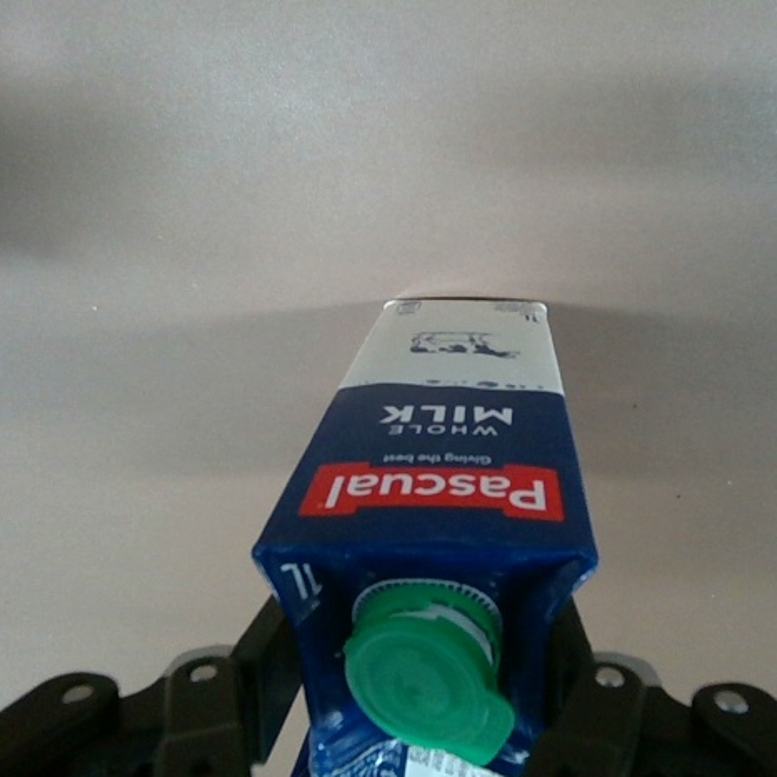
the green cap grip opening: 2.9 cm
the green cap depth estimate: 11.8 cm
